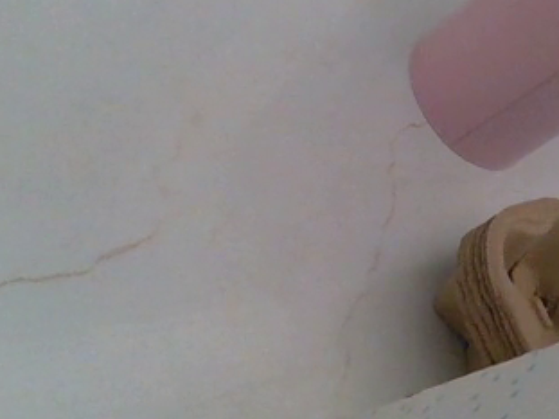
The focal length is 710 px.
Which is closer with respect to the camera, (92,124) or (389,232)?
(92,124)

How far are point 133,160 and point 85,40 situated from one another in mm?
62

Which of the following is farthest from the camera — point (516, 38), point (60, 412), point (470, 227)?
point (470, 227)

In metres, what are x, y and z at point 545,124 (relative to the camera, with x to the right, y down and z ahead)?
(0.159, -0.051, 0.404)

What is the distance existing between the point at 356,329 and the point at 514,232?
0.091 meters

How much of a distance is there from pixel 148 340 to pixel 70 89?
0.379ft

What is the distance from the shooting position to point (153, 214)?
0.318m

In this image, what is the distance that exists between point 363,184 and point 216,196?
9.1 centimetres

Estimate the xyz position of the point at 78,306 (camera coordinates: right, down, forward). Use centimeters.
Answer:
(-7.6, 3.7, 28.6)

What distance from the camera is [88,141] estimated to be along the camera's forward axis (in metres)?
0.317

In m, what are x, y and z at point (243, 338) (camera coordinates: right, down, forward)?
(-0.015, 0.056, 0.314)

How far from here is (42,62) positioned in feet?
1.056

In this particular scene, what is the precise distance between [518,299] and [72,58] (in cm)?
22.7

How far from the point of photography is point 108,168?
317 millimetres

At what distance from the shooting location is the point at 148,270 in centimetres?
30.6

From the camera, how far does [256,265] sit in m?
0.333

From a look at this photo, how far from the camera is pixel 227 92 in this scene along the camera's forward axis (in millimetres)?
366

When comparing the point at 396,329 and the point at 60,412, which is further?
the point at 396,329

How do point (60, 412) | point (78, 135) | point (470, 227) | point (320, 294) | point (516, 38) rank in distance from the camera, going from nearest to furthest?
point (60, 412) → point (78, 135) → point (320, 294) → point (516, 38) → point (470, 227)

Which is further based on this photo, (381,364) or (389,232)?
(389,232)

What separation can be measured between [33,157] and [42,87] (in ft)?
0.112

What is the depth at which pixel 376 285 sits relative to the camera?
363mm

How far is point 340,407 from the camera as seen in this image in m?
0.324
